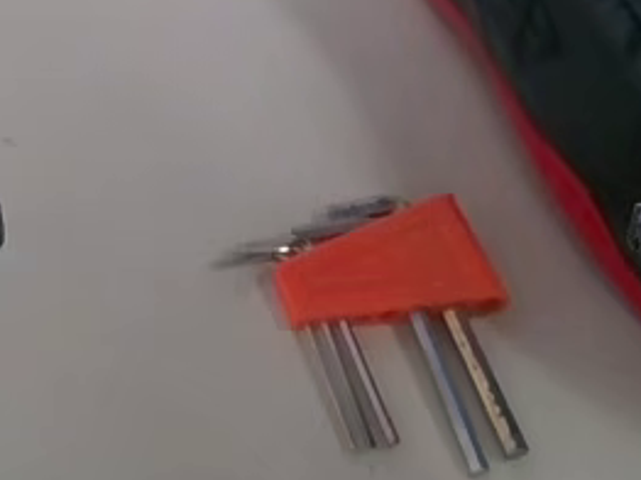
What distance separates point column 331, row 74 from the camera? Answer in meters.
It's 0.255 meters away.

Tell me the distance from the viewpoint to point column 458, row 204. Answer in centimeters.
Looks like 22.7 centimeters.

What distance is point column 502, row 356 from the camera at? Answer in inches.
8.4 inches from the camera.

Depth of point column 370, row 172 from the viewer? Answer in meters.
0.236 meters, roughly.

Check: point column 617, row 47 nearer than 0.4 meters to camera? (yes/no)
yes

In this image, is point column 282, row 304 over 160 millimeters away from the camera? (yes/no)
yes

